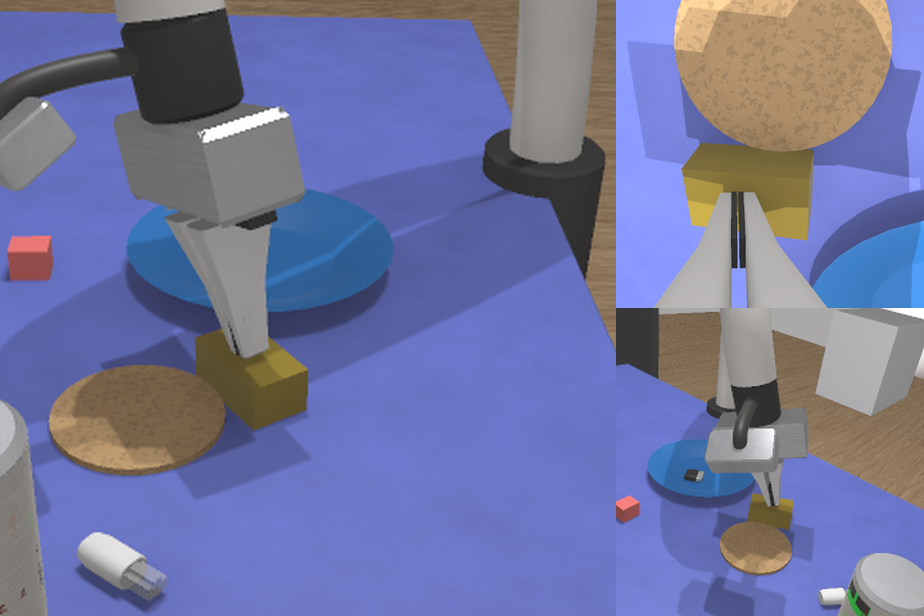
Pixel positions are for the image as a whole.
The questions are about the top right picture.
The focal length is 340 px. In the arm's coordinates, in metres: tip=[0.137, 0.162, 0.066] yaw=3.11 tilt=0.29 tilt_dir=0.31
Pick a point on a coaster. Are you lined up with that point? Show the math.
Coaster: pixel (782, 58)
Where the gripper would land: (739, 201)
Gap right in the image ≈ 0.014 m
Gap up in the image ≈ 0.061 m
Image right, in the arm's axes = (cos(yaw), sin(yaw)) = (cos(3.11), sin(3.11)) = (-1.000, 0.032)
Image up, in the arm's axes = (-sin(yaw), cos(yaw)) = (-0.032, -1.000)
Move = gap right · image right + gap up · image up = 0.014 · (-1.000, 0.032) + 0.061 · (-0.032, -1.000) = (-0.016, -0.061) m
Target = tip + move = (0.137, 0.162) + (-0.016, -0.061) = (0.121, 0.101) m
Distance to move = √((-0.016)² + (-0.061)²) = 0.063 m
Lined up (within 0.02 m)? 0.063 ≥ 0.02, so no
